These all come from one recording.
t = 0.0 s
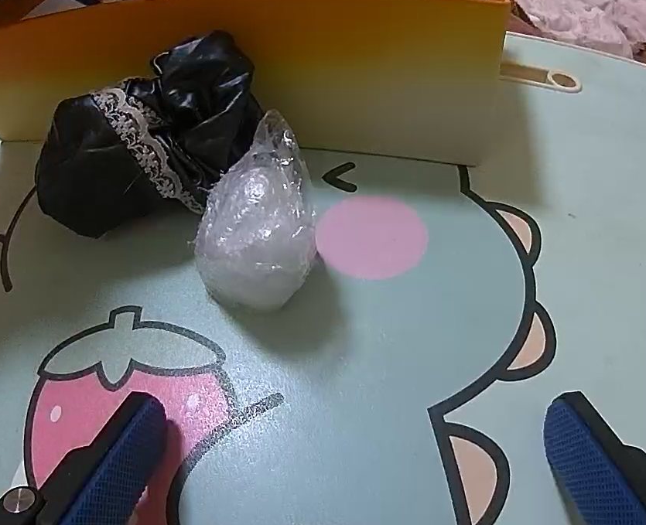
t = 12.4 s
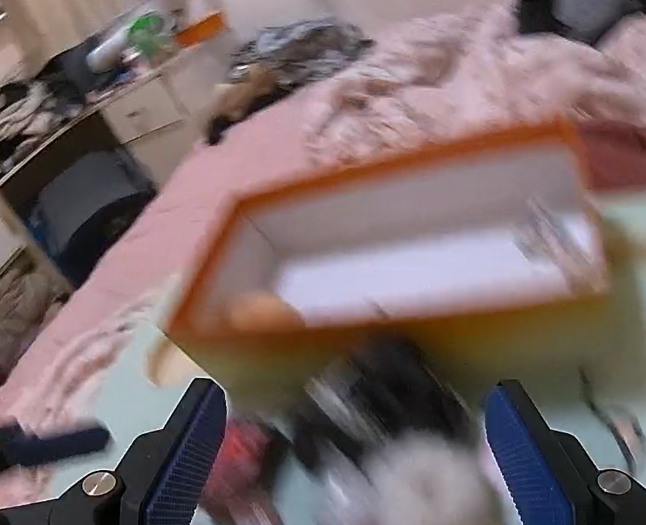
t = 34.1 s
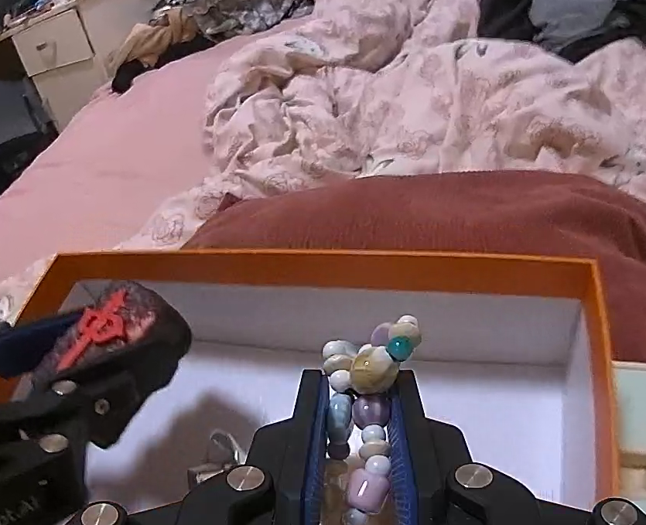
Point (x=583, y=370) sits fourteen centimetres from the camera.
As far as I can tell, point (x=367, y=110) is fifty-nine centimetres from the camera.
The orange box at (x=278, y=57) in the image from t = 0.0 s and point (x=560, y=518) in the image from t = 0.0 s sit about fifteen centimetres from each other.
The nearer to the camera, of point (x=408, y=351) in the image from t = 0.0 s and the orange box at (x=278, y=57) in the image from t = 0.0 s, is point (x=408, y=351) in the image from t = 0.0 s.
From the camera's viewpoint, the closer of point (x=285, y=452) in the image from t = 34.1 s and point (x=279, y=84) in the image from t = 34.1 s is point (x=285, y=452) in the image from t = 34.1 s.
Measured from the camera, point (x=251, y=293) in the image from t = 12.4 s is thirty-five centimetres away.
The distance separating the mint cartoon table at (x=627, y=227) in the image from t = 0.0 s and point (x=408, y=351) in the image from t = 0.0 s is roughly nine centimetres.
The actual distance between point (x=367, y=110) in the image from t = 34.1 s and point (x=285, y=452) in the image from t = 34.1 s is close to fifty-seven centimetres.
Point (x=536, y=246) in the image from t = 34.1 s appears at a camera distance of twenty-four centimetres.
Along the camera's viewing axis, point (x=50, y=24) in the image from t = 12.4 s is one hundred sixty-nine centimetres out.
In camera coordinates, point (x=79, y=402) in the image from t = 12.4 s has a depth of sixty-three centimetres.
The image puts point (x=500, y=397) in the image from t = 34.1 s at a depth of eighteen centimetres.
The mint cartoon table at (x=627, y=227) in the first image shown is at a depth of fourteen centimetres.
